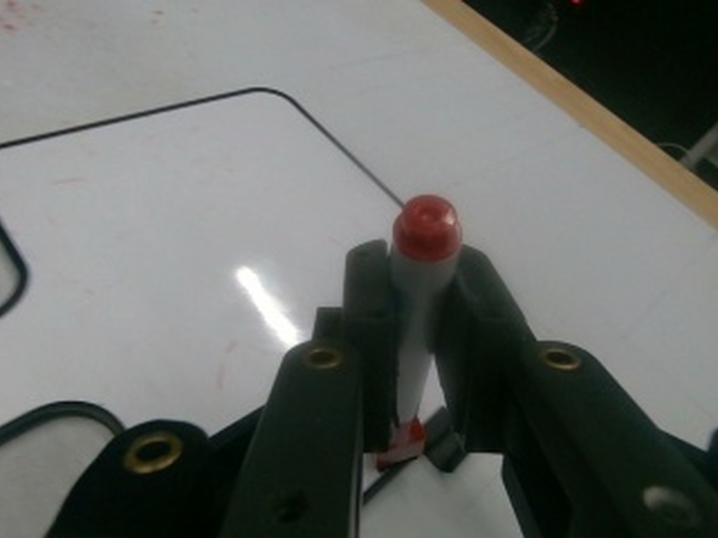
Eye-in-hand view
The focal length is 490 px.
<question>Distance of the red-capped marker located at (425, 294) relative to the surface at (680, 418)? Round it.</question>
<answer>The red-capped marker located at (425, 294) lies at a distance from the surface at (680, 418) of about 20 centimeters.</answer>
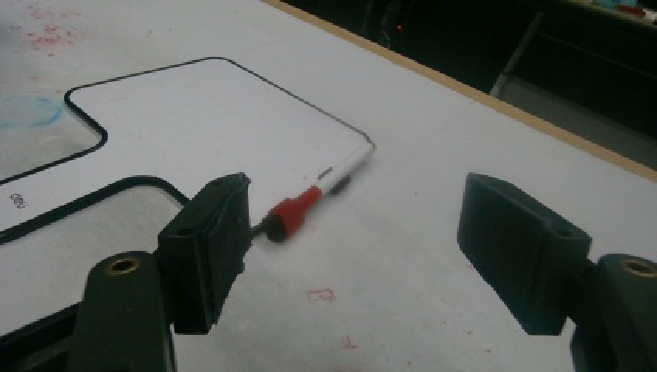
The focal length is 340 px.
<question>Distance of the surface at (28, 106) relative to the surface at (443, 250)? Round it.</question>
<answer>The surface at (28, 106) lies at a distance from the surface at (443, 250) of about 31 centimeters.</answer>
